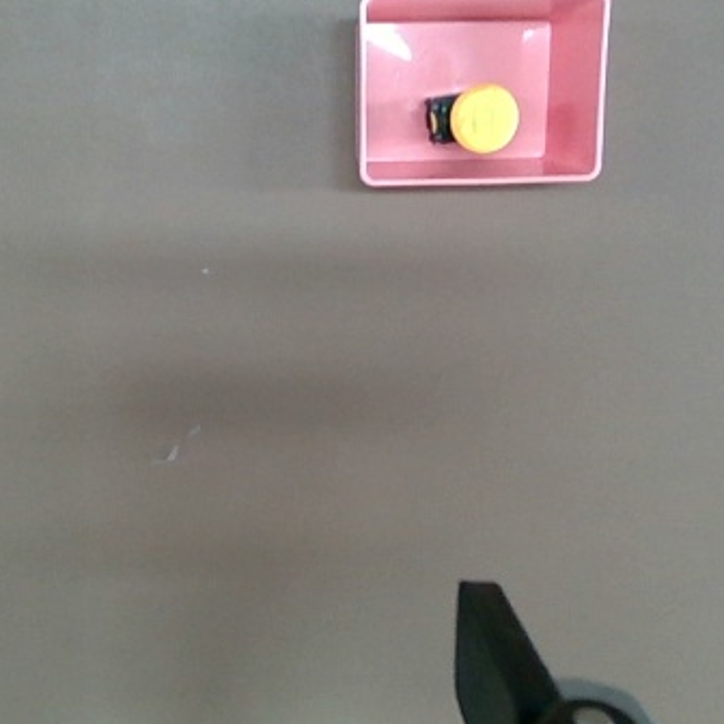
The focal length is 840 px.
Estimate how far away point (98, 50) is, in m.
0.532
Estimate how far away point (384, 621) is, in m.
0.633
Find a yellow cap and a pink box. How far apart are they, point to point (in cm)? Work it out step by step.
Yellow cap: pixel (488, 110), depth ≈ 46.7 cm
Pink box: pixel (429, 42), depth ≈ 54.3 cm
Gap across the image ≈ 6.5 cm
Depth gap = 54.3 - 46.7 = 7.6 cm
Total distance = √(gap across the image² + depth gap²) = √(6.5² + 7.6²) = 10.0 cm
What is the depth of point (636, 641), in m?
0.648
